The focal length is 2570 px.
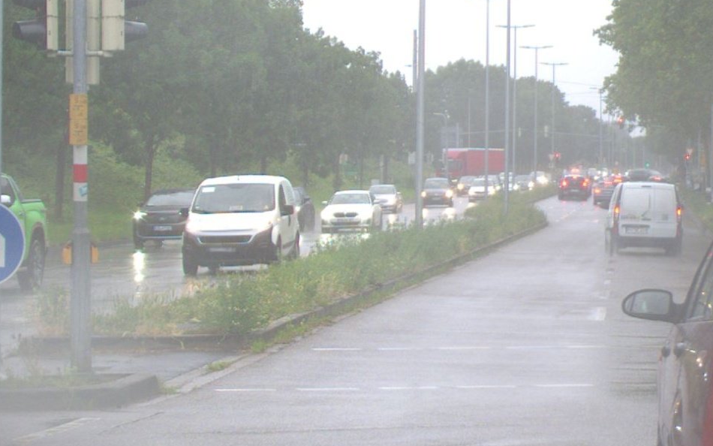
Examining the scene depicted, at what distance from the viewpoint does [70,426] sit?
1742cm

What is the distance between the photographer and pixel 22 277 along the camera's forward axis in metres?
17.6

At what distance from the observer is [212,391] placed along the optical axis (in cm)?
1770

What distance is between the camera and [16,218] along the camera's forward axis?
17559 mm

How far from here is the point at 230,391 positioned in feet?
58.1

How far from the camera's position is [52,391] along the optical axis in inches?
671

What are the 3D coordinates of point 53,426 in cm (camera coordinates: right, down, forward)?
(-205, 137, 1751)

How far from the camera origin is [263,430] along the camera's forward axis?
15391 mm

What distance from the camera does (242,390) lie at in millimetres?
18497

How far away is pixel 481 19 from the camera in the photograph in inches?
696
